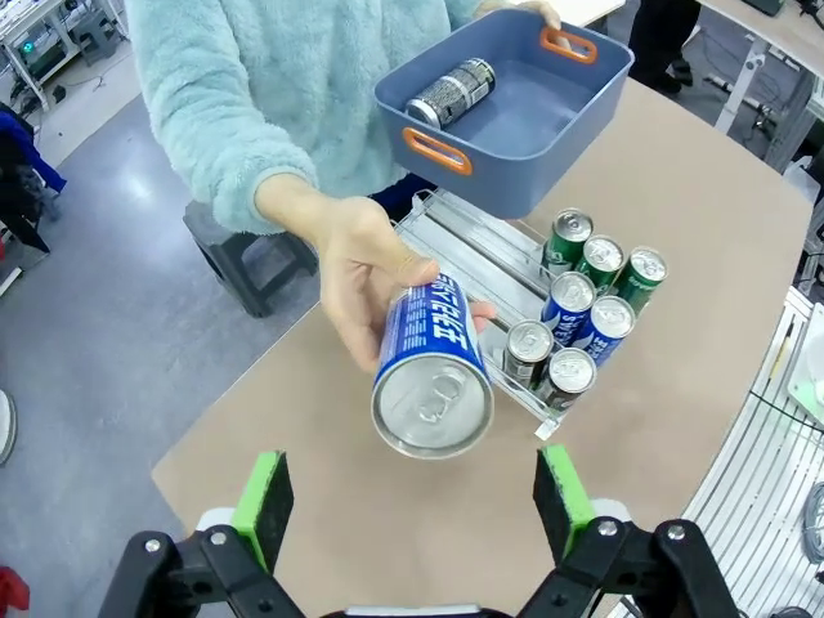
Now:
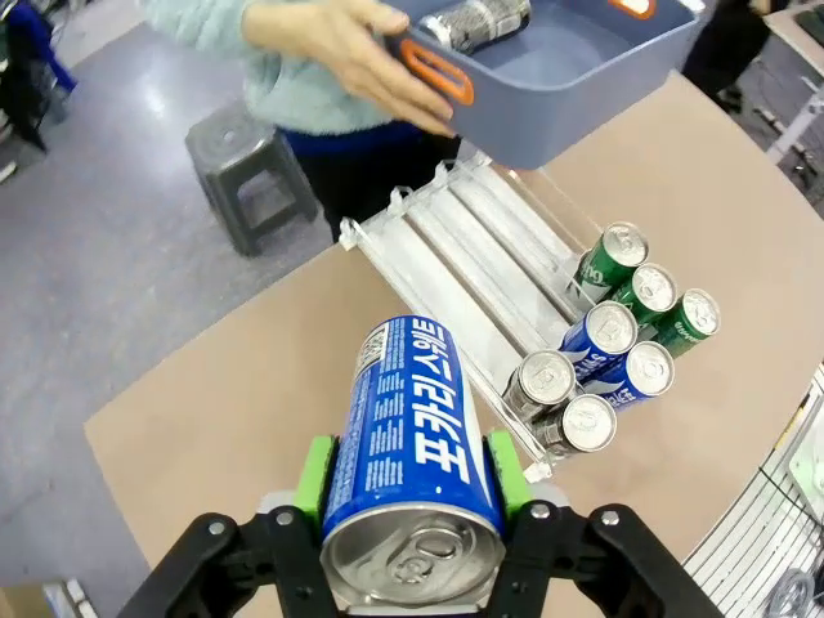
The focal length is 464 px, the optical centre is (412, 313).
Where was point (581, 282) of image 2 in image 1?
[547, 266]
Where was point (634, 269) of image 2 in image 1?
[583, 243]
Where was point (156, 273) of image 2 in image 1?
[177, 347]
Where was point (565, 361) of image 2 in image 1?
[542, 326]
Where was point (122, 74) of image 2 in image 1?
[106, 167]
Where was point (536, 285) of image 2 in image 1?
[512, 277]
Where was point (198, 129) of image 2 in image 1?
[194, 206]
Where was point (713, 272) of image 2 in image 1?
[668, 233]
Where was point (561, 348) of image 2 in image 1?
[542, 320]
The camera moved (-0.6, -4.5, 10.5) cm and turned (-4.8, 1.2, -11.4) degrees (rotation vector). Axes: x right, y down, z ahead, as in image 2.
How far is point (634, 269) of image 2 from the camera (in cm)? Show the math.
In image 1: (583, 243)
Lens distortion: too large to triangulate
Depth by eye ≈ 43.0 cm
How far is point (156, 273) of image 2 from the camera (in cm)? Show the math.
In image 1: (177, 347)
Lens distortion: too large to triangulate
Depth by eye ≈ 155.4 cm
